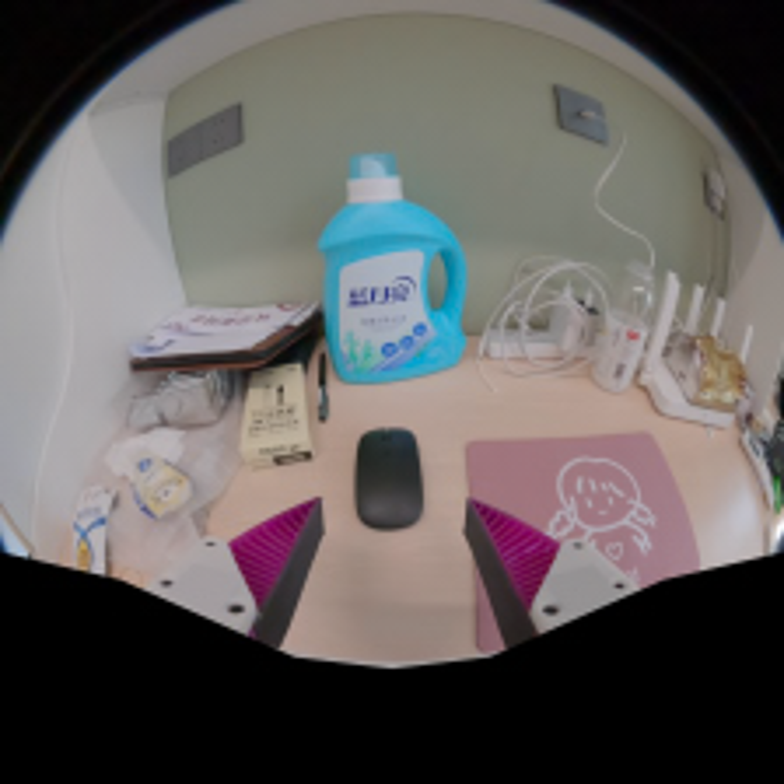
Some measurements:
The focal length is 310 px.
Can you tell how far the small dark mouse is from the camera (metres)? -> 0.263
Hey, how wide's the small dark mouse (metres)? -> 0.050
Work out how far the blue detergent bottle is from the camera's viewpoint. Answer in metres. -> 0.293
